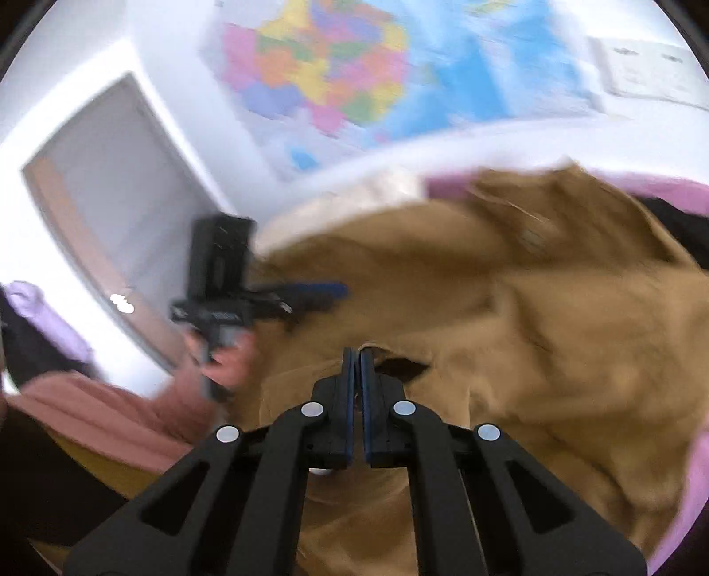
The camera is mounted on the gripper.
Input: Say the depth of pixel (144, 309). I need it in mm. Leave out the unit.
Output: 1217
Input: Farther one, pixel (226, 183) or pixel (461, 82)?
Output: pixel (226, 183)
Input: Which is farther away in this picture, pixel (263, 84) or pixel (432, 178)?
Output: pixel (263, 84)
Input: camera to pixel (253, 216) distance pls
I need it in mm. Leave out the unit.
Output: 1345
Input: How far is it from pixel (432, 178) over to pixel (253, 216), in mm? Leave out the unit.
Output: 1104
